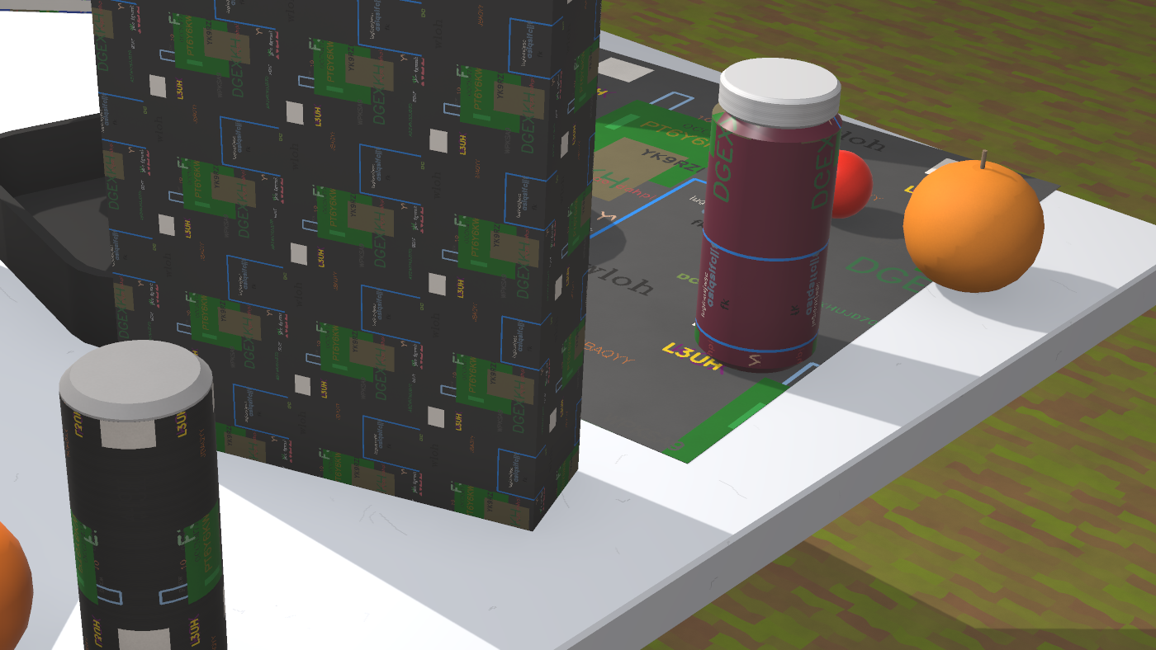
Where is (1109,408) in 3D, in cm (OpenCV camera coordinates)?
(59.3, 9.4, 218.7)

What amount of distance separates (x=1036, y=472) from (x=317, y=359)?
1362 millimetres

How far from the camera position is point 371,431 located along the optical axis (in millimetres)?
854

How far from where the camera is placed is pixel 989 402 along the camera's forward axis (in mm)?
998

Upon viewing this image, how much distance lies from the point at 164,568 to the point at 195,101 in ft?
0.695

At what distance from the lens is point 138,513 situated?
0.685 metres

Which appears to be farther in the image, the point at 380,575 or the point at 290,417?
the point at 290,417

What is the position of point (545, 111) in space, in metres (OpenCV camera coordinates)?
(-0.013, -0.082, 0.753)

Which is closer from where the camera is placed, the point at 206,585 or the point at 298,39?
the point at 206,585

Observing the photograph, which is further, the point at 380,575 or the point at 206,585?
the point at 380,575

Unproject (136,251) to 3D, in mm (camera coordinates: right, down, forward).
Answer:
(-193, -32, 857)

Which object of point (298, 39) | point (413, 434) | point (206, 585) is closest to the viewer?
point (206, 585)

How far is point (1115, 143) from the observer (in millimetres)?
2866

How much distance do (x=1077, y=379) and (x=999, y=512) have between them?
1.040 ft

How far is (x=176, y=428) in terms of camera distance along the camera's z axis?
0.676 metres

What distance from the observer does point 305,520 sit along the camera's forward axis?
84.6 cm

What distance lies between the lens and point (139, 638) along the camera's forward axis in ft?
2.332

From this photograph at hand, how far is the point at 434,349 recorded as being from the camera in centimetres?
82.2

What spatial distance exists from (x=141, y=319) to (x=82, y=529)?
0.192 m

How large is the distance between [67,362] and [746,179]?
0.342 metres

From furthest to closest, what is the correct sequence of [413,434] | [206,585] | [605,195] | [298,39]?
[605,195] > [413,434] > [298,39] > [206,585]

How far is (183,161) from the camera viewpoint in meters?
0.826

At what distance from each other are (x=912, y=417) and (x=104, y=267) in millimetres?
430
